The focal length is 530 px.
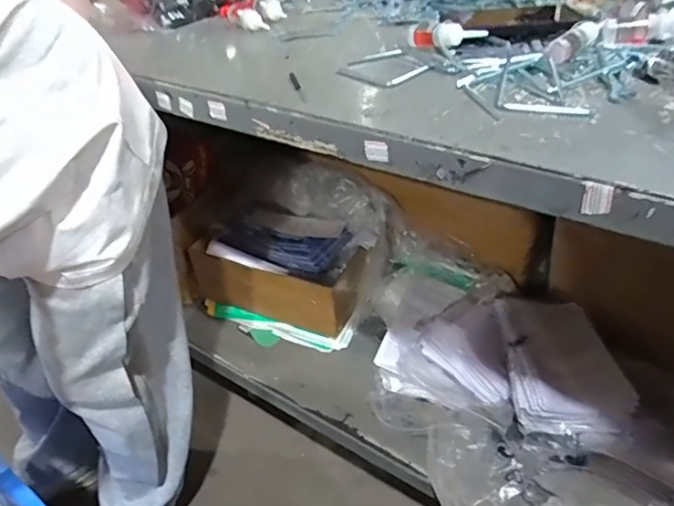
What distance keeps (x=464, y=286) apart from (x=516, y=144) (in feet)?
2.137

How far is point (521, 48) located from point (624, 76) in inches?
4.94

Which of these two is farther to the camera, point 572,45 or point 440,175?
point 572,45

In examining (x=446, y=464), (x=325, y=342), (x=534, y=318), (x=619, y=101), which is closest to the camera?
(x=619, y=101)

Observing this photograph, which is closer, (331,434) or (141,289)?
(141,289)

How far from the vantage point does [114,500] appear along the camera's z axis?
2.906 feet

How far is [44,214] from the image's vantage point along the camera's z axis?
1.799 feet

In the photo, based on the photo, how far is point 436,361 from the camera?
0.907m

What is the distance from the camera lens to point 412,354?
0.909 meters

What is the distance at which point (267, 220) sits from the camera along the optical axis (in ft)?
3.671

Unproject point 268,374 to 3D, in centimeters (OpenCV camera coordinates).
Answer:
(-13.1, 23.2, 99.7)

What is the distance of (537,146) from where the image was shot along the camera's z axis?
1.590 feet

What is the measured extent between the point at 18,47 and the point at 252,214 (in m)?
0.627

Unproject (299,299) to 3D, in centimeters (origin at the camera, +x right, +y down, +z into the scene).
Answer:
(-7.2, 8.8, 100.3)

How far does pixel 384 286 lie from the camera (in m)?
1.118

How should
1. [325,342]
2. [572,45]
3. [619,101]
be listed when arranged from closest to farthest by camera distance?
[619,101], [572,45], [325,342]

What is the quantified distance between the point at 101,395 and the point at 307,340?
44.9cm

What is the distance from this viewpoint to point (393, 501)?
39.44 inches

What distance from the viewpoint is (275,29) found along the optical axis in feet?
2.706

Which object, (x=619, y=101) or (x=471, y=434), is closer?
(x=619, y=101)

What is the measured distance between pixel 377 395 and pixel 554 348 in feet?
1.010

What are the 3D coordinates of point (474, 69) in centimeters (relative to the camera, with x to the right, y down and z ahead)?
(15.5, -20.6, 61.7)

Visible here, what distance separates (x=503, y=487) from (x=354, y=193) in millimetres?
601
